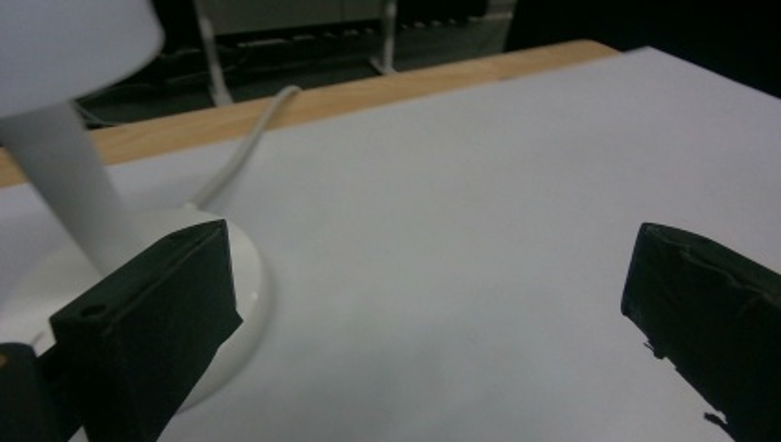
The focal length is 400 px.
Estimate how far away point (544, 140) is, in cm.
37.3
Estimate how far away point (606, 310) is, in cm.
24.2
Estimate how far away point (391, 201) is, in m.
0.299
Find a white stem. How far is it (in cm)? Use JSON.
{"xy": [45, 139], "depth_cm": 12.9}
